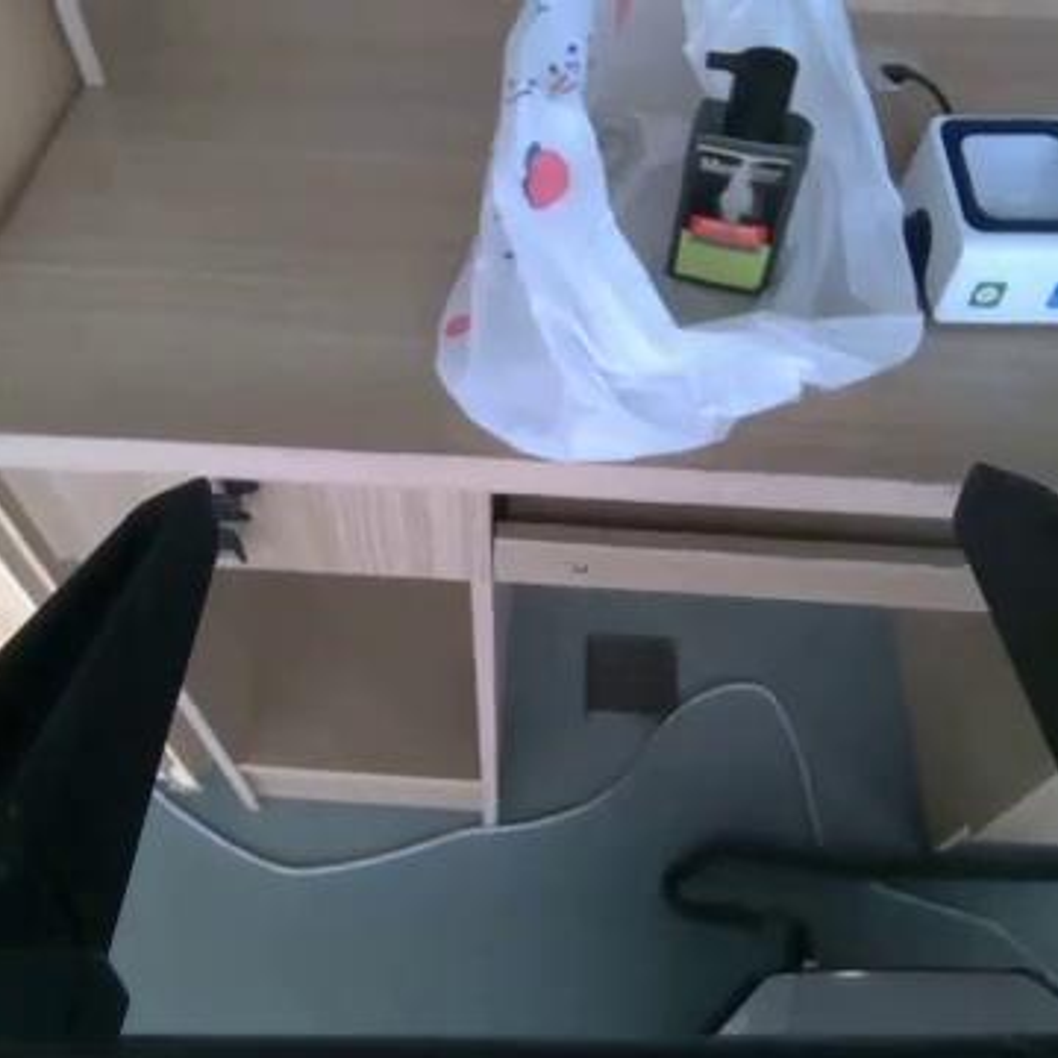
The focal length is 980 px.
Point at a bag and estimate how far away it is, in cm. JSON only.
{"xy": [583, 324], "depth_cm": 44.2}
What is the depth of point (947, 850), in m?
1.11
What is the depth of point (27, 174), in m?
0.66
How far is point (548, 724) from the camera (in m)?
1.20
